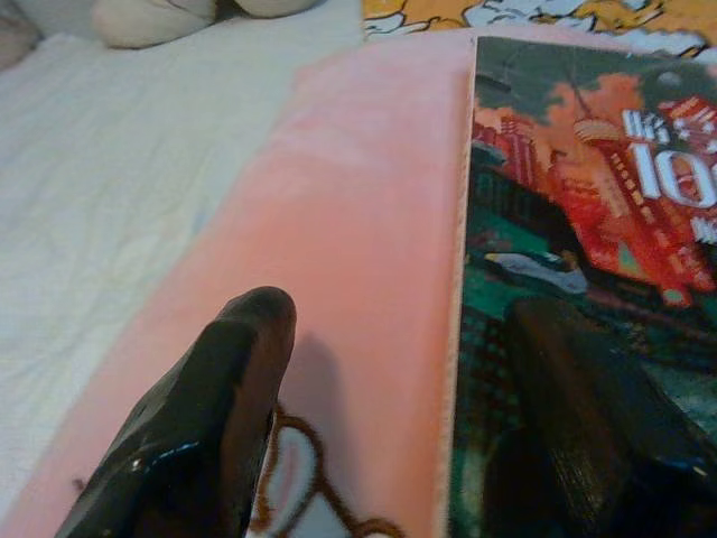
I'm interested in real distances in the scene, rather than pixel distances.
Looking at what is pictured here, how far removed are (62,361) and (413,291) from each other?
29.3cm

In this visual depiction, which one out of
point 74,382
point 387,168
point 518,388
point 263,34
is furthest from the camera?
point 263,34

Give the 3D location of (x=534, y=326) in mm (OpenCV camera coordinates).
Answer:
(34, 11, 90)

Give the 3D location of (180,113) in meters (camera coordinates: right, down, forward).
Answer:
(-0.249, -0.214, 0.617)

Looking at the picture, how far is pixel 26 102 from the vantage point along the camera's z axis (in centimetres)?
79.1

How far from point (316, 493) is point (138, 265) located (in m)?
0.339

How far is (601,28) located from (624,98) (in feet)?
1.689

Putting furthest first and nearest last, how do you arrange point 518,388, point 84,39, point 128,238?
point 84,39, point 128,238, point 518,388

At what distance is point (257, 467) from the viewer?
76mm

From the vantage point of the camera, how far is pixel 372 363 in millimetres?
115

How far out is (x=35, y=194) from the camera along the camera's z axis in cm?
51.2

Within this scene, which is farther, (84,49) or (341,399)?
(84,49)

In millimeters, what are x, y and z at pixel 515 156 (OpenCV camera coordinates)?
(49, -36, 144)

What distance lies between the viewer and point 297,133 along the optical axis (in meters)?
0.224

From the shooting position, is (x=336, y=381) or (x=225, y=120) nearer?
(x=336, y=381)

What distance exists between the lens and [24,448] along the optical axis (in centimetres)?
26.3

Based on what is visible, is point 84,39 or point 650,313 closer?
point 650,313

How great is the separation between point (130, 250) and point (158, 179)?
4.75 inches

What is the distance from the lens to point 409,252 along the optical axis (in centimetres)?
14.4

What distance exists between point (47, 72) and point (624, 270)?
1.118 m

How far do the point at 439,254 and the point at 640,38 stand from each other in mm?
567

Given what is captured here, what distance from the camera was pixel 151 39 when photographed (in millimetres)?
913

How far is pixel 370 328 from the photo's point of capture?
4.84 inches
